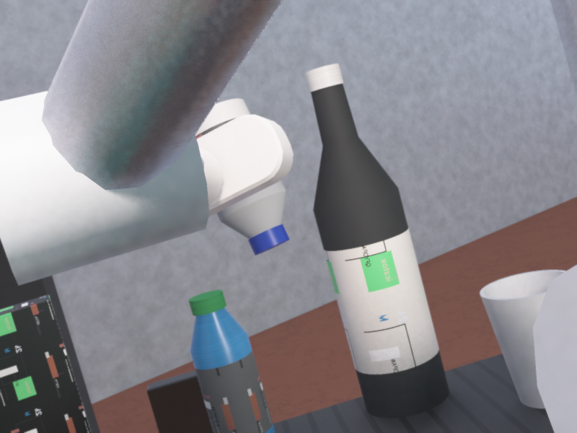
How much is the distance from the bottle at x=372, y=264 to the point at x=184, y=238? Use a full sentence. The estimated distance from the point at x=184, y=238 to the bottle at x=372, y=264 is 276.8 centimeters.
How much is the distance from the point at x=4, y=370 to the point at x=188, y=318? Use a full sentence. The estimated distance from the point at x=188, y=318 to the point at x=4, y=370 is 276.4 centimeters.
How much is the distance from the point at x=243, y=404 to the point at x=1, y=227? Use a full sentence. The estimated distance from the point at x=1, y=227 to the point at x=243, y=404 is 35.6 centimeters.
How much is the distance from the point at x=576, y=377 to the point at x=284, y=221? Use a full sentence. The estimated distance from the point at x=284, y=221 to the point at x=576, y=377 is 341.0 centimeters.
Which is at a greater distance from the camera, the bottle at x=372, y=264 or the point at x=188, y=318? Use a full sentence. Of the bottle at x=372, y=264 and the point at x=188, y=318, the one sitting further away is the point at x=188, y=318.
What's the distance from my viewpoint to the point at x=576, y=377? Tell me briefly. The camera depth at the point at x=576, y=377 is 18.1 centimeters.
The point at x=184, y=238 closer than the point at x=1, y=227? nope
